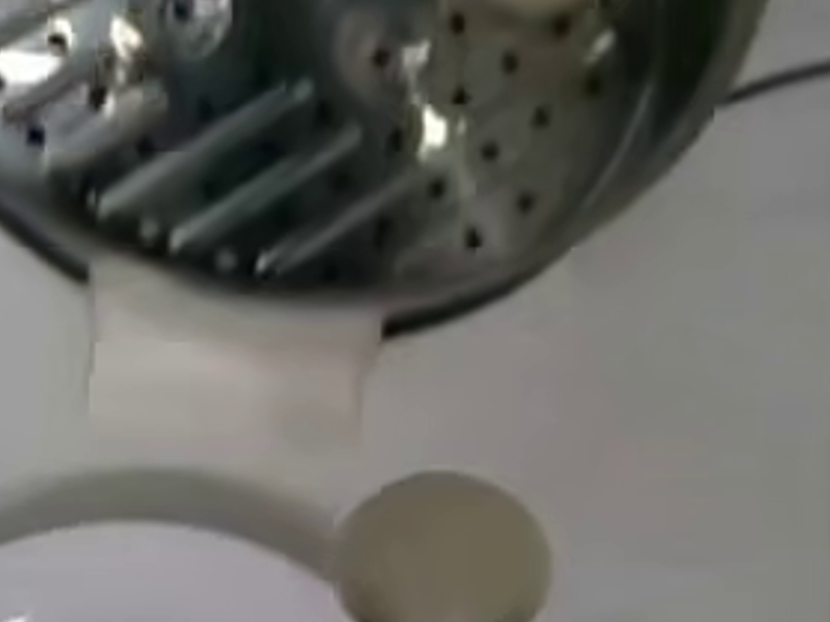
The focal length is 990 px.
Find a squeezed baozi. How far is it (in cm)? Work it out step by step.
Pixel: (441, 569)
Edges: (346, 605), (542, 605)
Size in the image = 542 - 346 = 196 px
Physical size ≈ 4.7 cm
Distance = focal length * physical size / size in the image = 990 * 4.7 / 196 = 23.7 cm
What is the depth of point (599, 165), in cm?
36.3
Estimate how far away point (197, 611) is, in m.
0.457
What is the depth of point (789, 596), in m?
0.521
